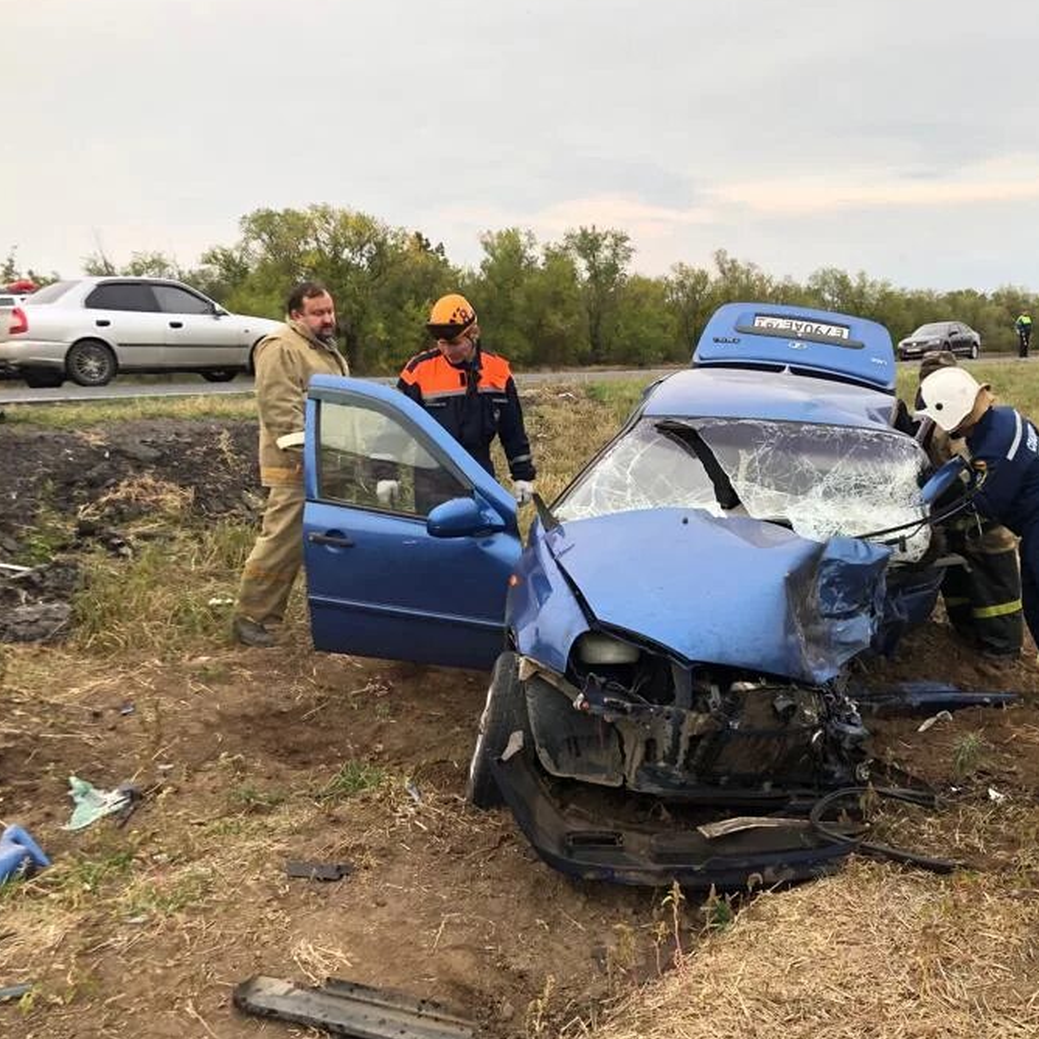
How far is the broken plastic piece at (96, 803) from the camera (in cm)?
366.8
